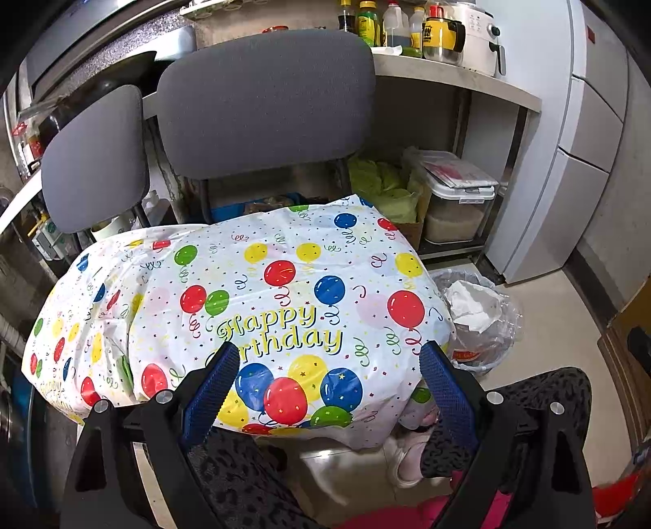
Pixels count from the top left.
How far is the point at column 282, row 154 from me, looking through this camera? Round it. 40 cm
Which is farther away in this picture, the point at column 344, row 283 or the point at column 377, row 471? the point at column 377, row 471
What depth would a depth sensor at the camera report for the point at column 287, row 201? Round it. 94 cm
